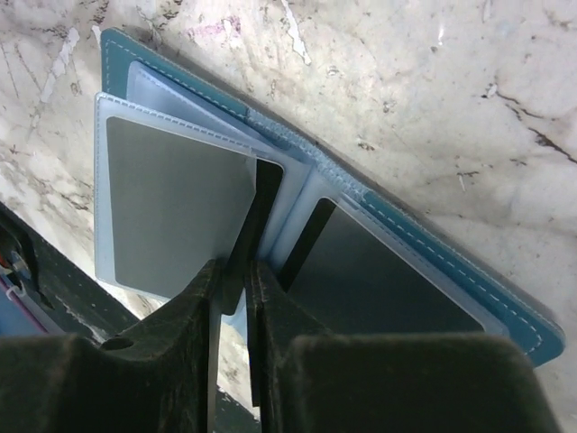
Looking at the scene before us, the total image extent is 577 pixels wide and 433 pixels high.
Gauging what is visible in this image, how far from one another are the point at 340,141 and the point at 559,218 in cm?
5.4

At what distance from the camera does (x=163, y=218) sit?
0.448 ft

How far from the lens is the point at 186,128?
11.5cm

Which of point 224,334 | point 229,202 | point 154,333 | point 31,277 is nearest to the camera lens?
point 154,333

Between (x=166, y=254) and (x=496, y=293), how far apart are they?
109 millimetres

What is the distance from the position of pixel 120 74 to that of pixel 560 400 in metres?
0.168

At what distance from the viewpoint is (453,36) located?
3.34 inches

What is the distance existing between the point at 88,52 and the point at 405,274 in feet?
0.493

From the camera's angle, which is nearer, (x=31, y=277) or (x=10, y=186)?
(x=10, y=186)

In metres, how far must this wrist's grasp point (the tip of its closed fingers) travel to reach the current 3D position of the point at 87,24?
0.113

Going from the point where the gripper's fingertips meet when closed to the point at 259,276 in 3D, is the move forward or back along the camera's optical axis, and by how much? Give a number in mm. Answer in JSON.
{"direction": "back", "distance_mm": 29}

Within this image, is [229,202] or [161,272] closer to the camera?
[229,202]

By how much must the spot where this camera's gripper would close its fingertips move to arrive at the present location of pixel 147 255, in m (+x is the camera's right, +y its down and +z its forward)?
(-0.035, -0.004, 0.001)

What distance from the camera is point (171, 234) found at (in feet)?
0.462

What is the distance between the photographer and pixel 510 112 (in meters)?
0.085

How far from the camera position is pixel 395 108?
98 mm

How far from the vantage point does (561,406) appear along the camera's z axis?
0.358 ft

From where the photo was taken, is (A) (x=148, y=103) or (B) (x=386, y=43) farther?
(A) (x=148, y=103)

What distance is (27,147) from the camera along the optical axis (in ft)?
0.768

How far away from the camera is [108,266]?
0.513 feet

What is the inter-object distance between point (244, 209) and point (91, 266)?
0.183m

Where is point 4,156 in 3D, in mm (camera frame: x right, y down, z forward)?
(-206, -44, 265)

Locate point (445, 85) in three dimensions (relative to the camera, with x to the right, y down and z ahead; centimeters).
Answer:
(3.5, -2.9, 9.0)

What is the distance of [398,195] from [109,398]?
8.9 cm

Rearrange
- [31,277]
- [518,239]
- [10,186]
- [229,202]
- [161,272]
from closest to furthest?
[518,239], [229,202], [161,272], [10,186], [31,277]

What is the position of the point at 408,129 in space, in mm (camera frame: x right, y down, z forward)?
(29, -21, 99)

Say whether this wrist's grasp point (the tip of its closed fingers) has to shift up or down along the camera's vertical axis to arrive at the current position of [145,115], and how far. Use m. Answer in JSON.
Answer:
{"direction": "up", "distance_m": 0.049}
